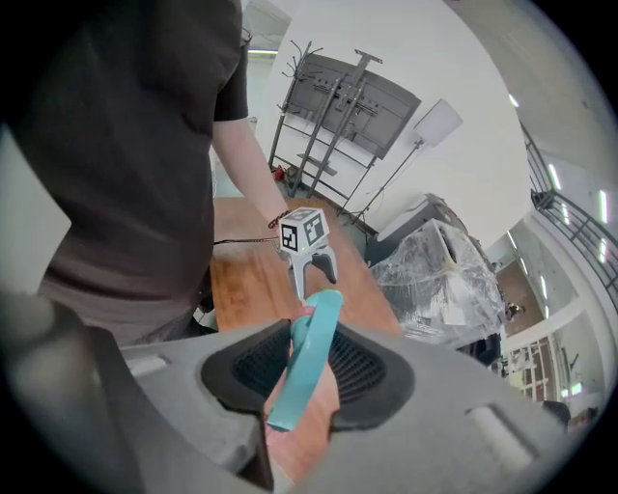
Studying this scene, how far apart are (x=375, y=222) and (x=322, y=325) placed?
187.0cm

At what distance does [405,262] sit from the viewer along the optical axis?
2.191 feet

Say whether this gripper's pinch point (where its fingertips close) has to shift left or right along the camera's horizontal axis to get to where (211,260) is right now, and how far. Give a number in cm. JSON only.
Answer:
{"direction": "left", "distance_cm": 29.4}

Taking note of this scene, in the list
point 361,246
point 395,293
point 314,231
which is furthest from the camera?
point 361,246

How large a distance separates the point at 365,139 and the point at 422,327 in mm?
1464

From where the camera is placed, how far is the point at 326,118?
3.495ft

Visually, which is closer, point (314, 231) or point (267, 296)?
point (314, 231)

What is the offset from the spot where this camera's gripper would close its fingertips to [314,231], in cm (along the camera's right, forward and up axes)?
(1.4, 17.1, 8.4)

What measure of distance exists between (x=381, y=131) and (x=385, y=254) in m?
1.137

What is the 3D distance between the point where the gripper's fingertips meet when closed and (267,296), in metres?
0.328

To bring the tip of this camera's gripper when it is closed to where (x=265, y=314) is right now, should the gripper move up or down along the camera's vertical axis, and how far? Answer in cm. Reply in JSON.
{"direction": "down", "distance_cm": 12.9}

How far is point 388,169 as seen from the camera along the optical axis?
1.268 m

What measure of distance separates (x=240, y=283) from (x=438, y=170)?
1.811 meters

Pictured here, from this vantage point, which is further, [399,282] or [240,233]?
[399,282]

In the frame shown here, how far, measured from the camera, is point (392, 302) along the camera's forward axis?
2.207ft

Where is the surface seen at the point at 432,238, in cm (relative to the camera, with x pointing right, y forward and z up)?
(56.5, 56.8, 4.1)

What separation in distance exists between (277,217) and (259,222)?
242 mm

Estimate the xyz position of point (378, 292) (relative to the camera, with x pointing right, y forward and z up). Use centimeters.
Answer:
(27.5, 55.4, -18.5)

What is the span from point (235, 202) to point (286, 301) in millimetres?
449

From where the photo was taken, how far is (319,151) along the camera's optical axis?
4.651ft

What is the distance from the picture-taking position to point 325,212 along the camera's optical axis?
0.720 meters

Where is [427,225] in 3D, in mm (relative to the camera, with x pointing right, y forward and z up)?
(613, 648, 117)

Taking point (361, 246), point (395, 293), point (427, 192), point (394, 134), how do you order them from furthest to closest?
1. point (361, 246)
2. point (427, 192)
3. point (394, 134)
4. point (395, 293)

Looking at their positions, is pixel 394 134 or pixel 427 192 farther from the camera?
pixel 427 192

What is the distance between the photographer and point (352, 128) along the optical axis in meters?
1.070

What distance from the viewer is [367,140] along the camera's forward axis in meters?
1.100

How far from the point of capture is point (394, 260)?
76.2 cm
